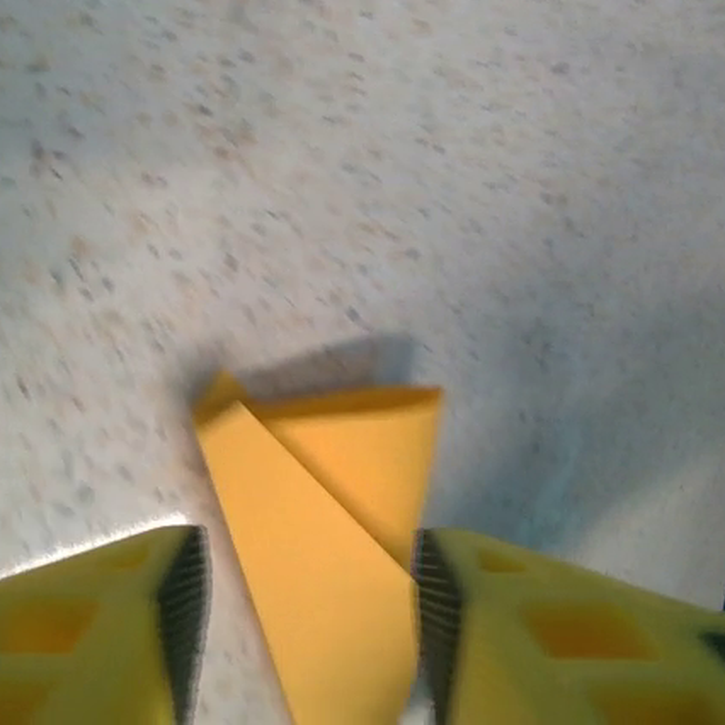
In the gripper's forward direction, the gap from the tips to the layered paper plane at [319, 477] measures six centimetres.
